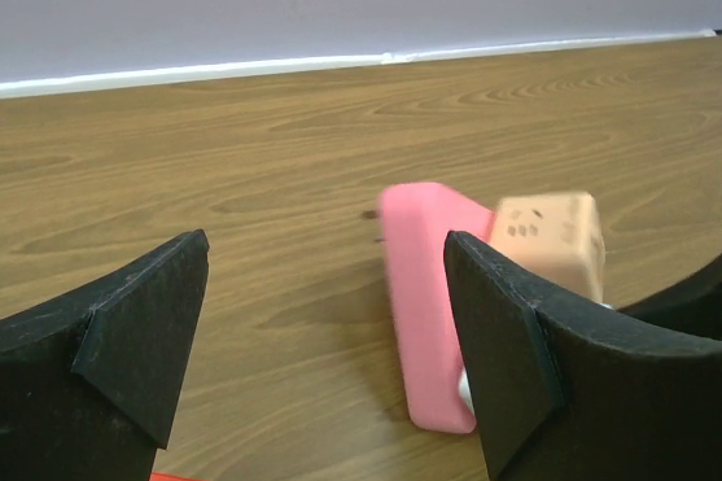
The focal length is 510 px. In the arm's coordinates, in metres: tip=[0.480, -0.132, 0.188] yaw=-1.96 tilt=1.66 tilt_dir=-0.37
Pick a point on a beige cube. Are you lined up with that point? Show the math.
Beige cube: pixel (547, 234)
Going straight down, the gripper lands at: (281, 435)
Gap right in the picture: about 0.136 m
Gap up in the picture: about 0.088 m
Picture right, in the arm's axes = (cos(yaw), sin(yaw)) = (cos(-1.96), sin(-1.96)) = (-0.379, -0.925)
Picture up, in the arm's axes = (-sin(yaw), cos(yaw)) = (0.925, -0.379)
Move = gap right * picture right + gap up * picture up = 0.136 * (-0.379, -0.925) + 0.088 * (0.925, -0.379) = (0.030, -0.159) m
Goal = tip + move = (0.480, -0.132) + (0.030, -0.159) = (0.510, -0.291) m
Distance to move = sqrt(0.030^2 + (-0.159)^2) = 0.162 m
Lined up (within 0.02 m)? 0.162 >= 0.02, so no
